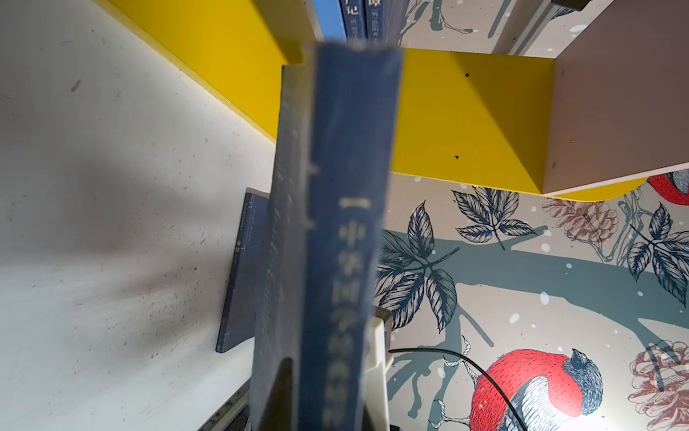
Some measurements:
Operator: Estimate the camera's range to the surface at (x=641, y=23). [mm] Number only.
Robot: 346
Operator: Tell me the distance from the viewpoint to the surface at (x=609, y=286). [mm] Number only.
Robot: 784
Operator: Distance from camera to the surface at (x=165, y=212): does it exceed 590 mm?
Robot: No.
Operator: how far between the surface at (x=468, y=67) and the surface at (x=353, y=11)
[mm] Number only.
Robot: 461
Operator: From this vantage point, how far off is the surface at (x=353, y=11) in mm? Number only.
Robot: 145
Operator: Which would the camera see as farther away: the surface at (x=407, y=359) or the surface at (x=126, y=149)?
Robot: surface at (x=407, y=359)
